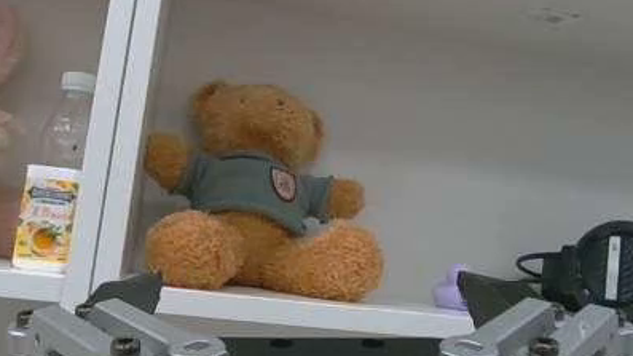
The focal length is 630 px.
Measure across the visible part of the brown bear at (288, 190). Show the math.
Physical size ≈ 20.8 cm
Edge pixels: (155, 179), (363, 197)
Size in pixels = sqrt((363 - 155)^2 + (197 - 179)^2) = 209 px
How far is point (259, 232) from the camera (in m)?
0.573
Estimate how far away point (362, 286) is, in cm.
51.6
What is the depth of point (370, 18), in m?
0.747
